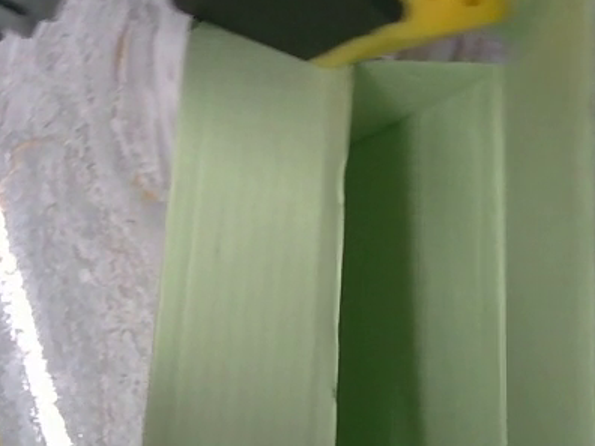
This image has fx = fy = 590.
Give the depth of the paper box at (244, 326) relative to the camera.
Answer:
11.2 centimetres
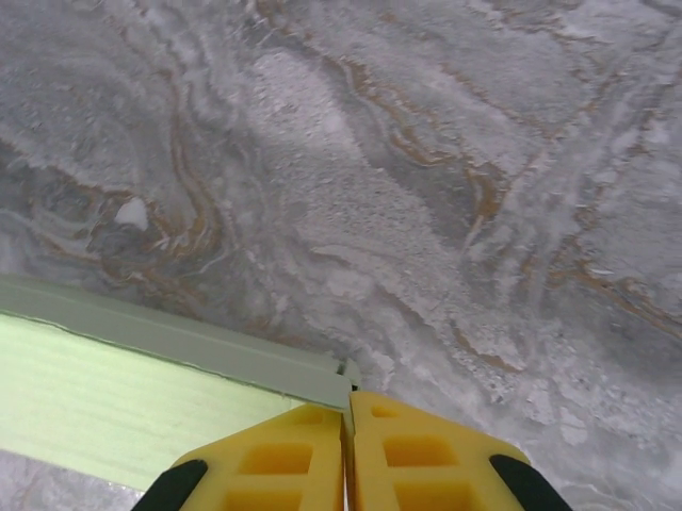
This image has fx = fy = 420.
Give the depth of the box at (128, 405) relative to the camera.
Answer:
10.3 centimetres
